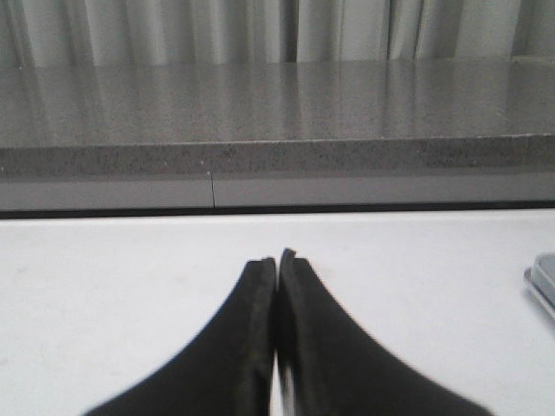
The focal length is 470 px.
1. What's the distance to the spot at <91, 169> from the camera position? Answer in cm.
Its depth is about 57.0 cm.
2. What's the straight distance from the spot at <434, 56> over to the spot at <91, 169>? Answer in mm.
Around 866 mm.
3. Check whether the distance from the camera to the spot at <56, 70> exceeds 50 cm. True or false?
true
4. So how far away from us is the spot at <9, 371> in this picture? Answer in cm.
Looks like 36.8 cm.
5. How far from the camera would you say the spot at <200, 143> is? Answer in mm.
Looks like 553 mm.
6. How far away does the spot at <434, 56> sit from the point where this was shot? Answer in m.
Its depth is about 1.112 m.
